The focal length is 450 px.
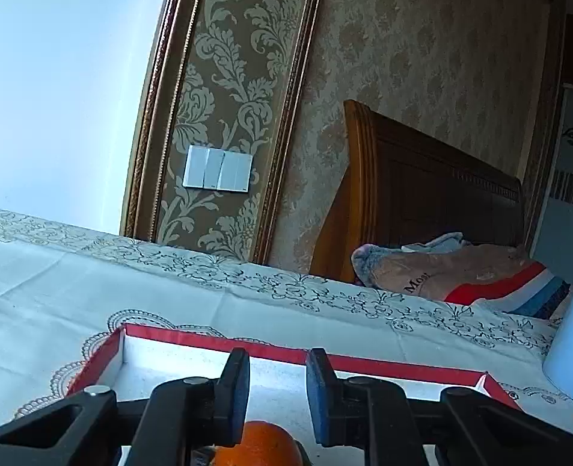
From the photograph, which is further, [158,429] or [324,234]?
[324,234]

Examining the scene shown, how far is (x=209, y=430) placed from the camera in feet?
0.315

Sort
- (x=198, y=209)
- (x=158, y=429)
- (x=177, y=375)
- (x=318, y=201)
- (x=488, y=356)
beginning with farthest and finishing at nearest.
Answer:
(x=318, y=201), (x=198, y=209), (x=488, y=356), (x=177, y=375), (x=158, y=429)

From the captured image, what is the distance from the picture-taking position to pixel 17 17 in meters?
0.657

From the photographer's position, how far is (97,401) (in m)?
0.086

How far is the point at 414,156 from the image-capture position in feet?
4.890

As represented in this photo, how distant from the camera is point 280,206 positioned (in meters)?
1.230

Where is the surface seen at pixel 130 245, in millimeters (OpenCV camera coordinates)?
(-221, 17, 613)

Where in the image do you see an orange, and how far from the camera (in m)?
[257, 455], 0.188 m

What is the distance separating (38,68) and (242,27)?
1.470ft

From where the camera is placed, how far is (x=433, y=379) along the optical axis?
1.168 feet

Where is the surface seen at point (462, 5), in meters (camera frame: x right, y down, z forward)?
(0.750, -0.970, 1.637)

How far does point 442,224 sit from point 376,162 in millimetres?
540

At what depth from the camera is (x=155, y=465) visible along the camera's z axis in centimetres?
6.5

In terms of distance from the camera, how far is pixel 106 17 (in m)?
0.758

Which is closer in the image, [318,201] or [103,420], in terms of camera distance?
[103,420]

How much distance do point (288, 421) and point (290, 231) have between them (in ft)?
3.247

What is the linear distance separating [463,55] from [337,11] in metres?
0.840
